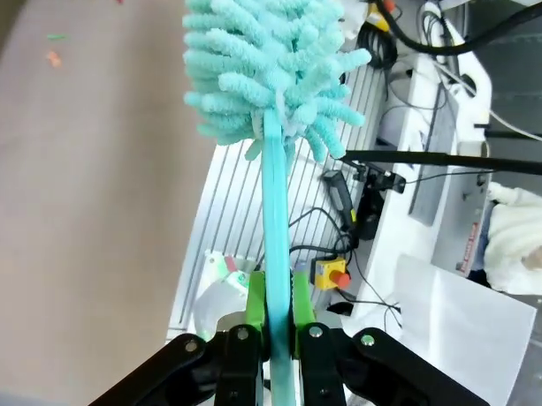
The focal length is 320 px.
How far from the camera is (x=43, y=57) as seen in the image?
35.3 cm

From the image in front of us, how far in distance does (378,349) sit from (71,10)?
0.551 m

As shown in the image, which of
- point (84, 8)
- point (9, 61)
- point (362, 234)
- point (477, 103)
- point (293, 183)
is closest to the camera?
point (9, 61)

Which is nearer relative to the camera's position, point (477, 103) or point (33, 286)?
point (33, 286)

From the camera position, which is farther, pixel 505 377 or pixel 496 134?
pixel 496 134

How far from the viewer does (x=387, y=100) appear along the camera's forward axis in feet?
2.998

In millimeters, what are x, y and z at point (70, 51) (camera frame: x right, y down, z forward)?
(-297, -227, 373)

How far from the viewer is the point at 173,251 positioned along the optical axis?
1.660 ft

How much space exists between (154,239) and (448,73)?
3.182ft

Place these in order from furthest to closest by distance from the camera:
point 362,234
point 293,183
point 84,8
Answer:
point 362,234 > point 293,183 > point 84,8

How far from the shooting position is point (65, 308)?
41.8 cm

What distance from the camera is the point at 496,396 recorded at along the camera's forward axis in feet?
1.577

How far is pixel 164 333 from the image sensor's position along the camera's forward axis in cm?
51.3

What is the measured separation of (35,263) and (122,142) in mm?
232

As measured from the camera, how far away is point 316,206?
826 mm

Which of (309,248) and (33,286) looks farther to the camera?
(309,248)

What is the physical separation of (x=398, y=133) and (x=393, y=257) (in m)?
0.349

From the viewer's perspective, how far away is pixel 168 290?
0.508 meters

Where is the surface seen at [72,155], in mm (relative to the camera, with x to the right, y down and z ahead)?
(-289, -70, 402)

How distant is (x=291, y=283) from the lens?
0.133 metres

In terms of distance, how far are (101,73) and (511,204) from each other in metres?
1.612

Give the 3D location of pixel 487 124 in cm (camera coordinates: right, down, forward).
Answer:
(88.7, -32.3, 108.0)

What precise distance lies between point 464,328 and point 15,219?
843mm
